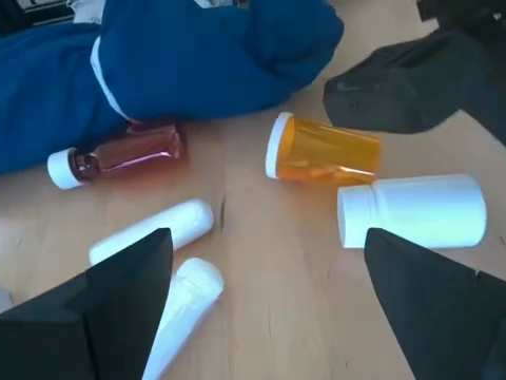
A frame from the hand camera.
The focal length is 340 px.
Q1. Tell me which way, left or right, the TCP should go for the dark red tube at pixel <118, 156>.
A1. Left.

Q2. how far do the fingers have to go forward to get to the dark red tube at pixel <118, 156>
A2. Roughly 0.154 m.

